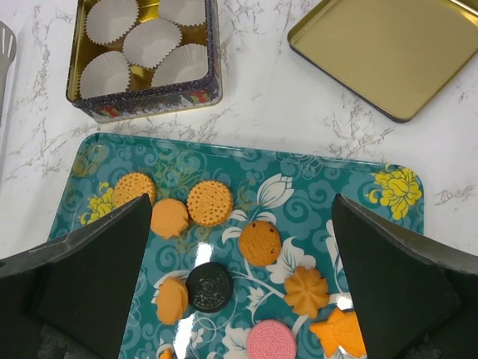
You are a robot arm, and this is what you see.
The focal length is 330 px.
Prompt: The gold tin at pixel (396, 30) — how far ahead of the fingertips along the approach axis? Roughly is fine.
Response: Roughly 28 cm.

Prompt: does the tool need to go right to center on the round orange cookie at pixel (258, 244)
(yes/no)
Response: Yes.

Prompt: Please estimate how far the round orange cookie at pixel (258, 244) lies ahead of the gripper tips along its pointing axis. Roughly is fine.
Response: Roughly 6 cm.

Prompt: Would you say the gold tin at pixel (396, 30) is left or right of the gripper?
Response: Right.

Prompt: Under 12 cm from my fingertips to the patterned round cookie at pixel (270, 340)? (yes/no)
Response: No.

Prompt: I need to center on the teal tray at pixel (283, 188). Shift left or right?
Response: Right.

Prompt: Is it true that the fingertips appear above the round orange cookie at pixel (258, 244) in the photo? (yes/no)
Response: Yes.

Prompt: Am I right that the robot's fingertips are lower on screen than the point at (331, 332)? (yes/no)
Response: No.

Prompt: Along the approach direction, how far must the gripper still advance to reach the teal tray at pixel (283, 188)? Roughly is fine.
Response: Roughly 12 cm.

